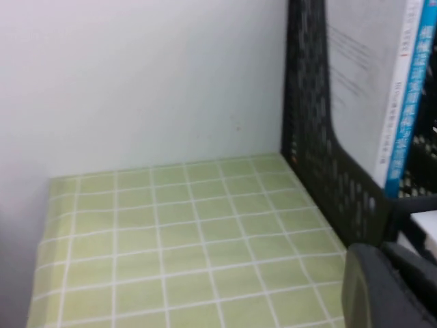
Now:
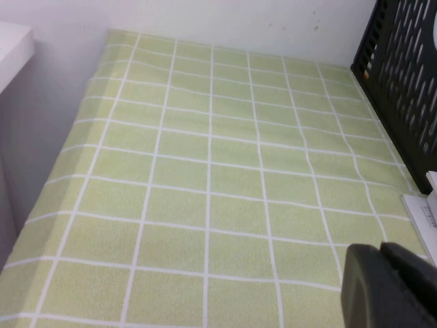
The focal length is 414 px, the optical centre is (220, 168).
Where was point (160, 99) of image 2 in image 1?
[110, 247]
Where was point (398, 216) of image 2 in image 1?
hidden
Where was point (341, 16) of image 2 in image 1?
[258, 114]
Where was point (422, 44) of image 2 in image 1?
[329, 140]
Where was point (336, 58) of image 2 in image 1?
[265, 148]
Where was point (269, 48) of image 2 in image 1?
[203, 155]
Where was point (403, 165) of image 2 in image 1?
[345, 252]
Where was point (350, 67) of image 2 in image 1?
[279, 152]
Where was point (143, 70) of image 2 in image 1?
[88, 217]
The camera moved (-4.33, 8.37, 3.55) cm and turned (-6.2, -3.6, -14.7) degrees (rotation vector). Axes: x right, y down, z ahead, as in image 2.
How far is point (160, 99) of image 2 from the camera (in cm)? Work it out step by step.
Match in image 1: (110, 247)
Lens distortion: small
Without the rotation = (110, 247) rotated by (6.2, 3.6, 14.7) degrees = (128, 175)
Disparity in y = 175 - 99 = 76 px
Pixels from centre = 175 - 168 = 7 px
Depth = (focal length · move down - pixels from centre · move ahead) / disparity = (414 · 8.37 - 7 · 3.55) / 76 = (3465.18 - 24.85) / 76 = 3440.33 / 76 = 45.3 cm
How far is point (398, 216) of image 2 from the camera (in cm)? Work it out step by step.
Match in image 1: hidden, so can't triangulate
Depth ≈ 37.4 cm
